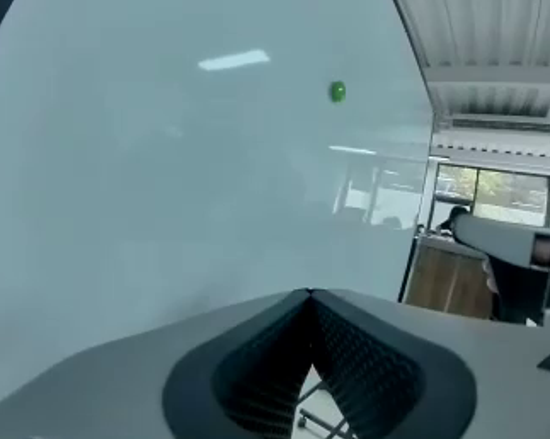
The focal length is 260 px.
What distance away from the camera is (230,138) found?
0.214 meters

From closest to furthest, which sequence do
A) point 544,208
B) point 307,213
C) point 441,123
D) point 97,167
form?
1. point 97,167
2. point 307,213
3. point 441,123
4. point 544,208

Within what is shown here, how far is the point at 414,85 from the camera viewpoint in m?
0.613

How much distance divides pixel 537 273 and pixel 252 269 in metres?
0.271

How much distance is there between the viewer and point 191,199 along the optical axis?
204mm

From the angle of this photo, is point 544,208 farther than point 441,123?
Yes

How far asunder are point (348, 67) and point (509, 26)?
2415 millimetres

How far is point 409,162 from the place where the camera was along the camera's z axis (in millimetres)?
695

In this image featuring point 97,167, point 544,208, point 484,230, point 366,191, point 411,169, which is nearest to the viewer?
point 97,167

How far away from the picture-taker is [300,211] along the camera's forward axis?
0.319 metres

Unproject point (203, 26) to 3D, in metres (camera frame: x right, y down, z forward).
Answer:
(-0.061, -0.144, 0.161)

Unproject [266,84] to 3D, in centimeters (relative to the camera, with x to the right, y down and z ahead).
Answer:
(-1.1, -12.8, 22.3)

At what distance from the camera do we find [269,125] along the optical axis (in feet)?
0.794

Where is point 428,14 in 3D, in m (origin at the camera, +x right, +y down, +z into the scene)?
(1.274, -1.698, 1.471)

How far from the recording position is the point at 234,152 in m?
0.221

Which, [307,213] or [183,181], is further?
[307,213]

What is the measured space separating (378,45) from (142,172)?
0.460 metres

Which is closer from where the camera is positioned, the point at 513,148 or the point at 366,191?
the point at 366,191

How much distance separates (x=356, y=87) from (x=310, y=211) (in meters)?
0.212

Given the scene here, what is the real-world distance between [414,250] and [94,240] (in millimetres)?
2378

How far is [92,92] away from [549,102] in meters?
4.101

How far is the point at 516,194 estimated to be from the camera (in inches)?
151.77

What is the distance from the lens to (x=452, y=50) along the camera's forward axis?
5.920 feet
